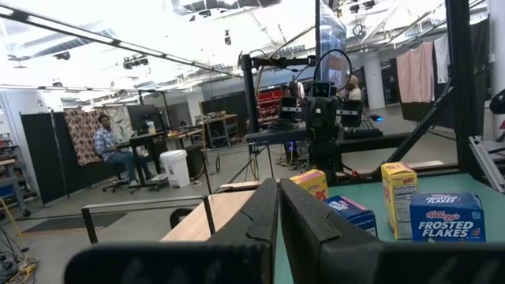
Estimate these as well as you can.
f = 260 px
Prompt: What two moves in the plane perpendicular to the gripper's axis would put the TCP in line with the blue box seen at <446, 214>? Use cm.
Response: right by 22.8 cm / down by 13.4 cm

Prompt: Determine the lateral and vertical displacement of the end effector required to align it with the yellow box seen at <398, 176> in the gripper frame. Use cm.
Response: right by 23.4 cm / down by 14.3 cm

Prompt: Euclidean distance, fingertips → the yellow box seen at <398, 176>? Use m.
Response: 0.401 m

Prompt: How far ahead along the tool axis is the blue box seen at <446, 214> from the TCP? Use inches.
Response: 6.8 in

